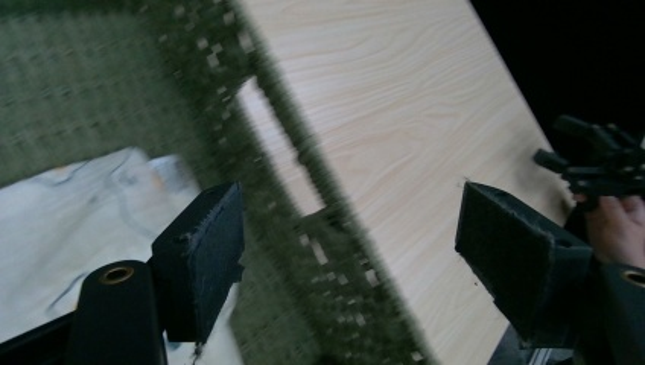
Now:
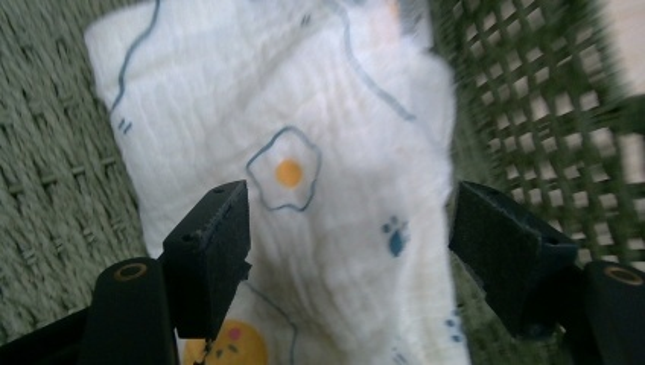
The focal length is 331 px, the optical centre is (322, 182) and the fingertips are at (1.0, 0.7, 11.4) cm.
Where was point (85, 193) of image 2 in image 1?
out of view
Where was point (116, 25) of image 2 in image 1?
out of view
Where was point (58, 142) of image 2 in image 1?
out of view
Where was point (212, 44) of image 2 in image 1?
[16, 221]
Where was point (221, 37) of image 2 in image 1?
[25, 215]
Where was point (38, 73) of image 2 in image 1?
out of view
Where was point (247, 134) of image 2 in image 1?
[48, 284]
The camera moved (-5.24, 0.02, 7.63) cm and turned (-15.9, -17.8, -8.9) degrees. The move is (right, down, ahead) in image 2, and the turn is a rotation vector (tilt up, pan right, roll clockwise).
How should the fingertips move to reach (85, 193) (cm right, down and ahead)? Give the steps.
In image 1: out of view, so can't triangulate
Depth by eye ≈ 12.4 cm
Right of the camera = (x - centre x) × depth / focal length = (85 - 322) × 12.4 / 331 = -8.9 cm
Down from the camera = (y - centre y) × depth / focal length = (193 - 182) × 12.4 / 331 = 0.4 cm
From the fingertips = (right, down, depth) - fingertips = (-8.9, 0.4, 12.4) - (1.0, 0.7, 11.4) = (-9.9, -0.3, 1.0) cm
Is that point where the fingertips would close? no
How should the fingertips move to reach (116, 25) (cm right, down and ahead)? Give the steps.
In image 1: out of view, so can't triangulate
Depth by eye ≈ 12.1 cm
Right of the camera = (x - centre x) × depth / focal length = (116 - 322) × 12.1 / 331 = -7.5 cm
Down from the camera = (y - centre y) × depth / focal length = (25 - 182) × 12.1 / 331 = -5.7 cm
From the fingertips = (right, down, depth) - fingertips = (-7.5, -5.7, 12.1) - (1.0, 0.7, 11.4) = (-8.5, -6.4, 0.7) cm
Is that point where the fingertips would close? no
